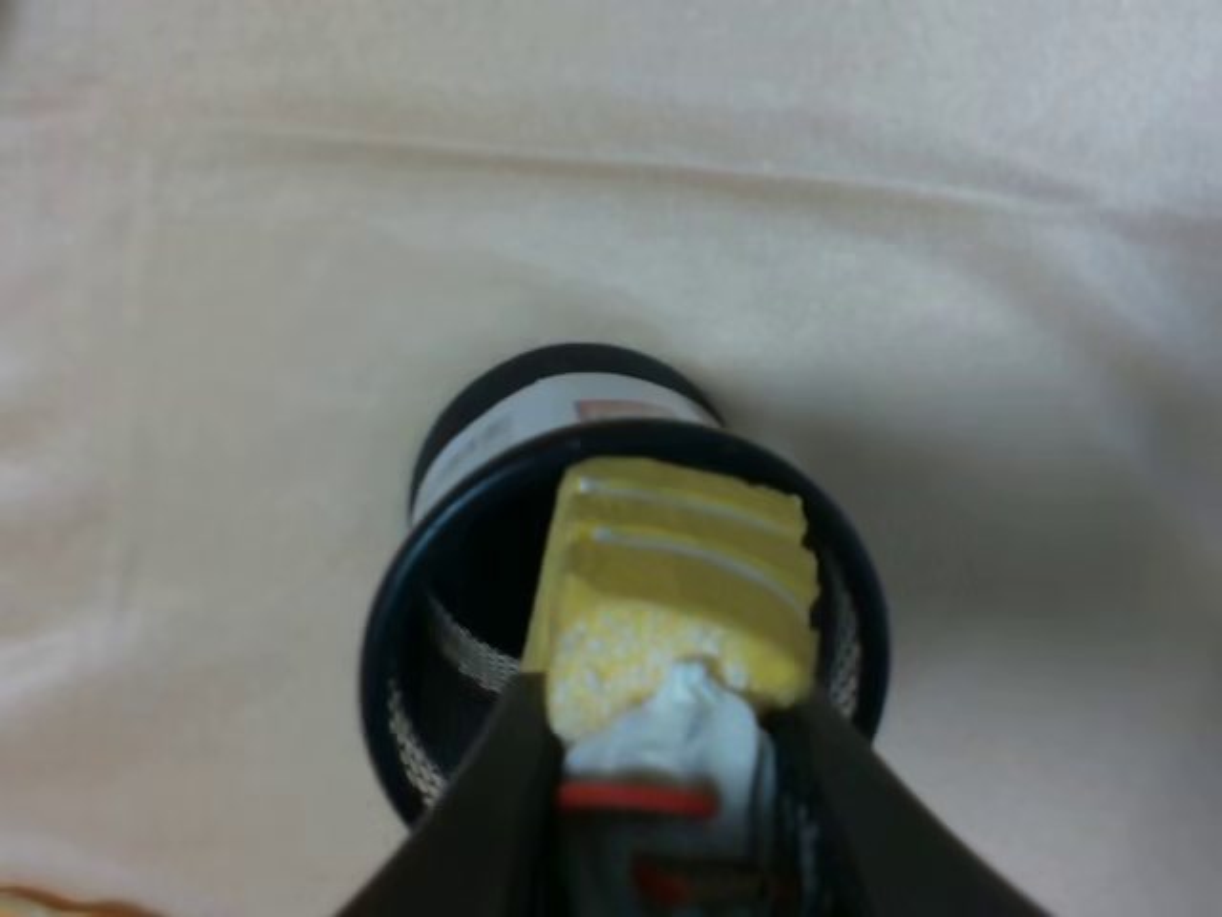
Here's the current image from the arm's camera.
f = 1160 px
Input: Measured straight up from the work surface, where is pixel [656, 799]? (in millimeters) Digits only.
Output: 189
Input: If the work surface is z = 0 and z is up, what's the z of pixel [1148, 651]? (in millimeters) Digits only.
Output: 0
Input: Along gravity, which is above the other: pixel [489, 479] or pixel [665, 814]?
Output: pixel [665, 814]
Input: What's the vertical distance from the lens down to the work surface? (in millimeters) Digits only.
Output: 272
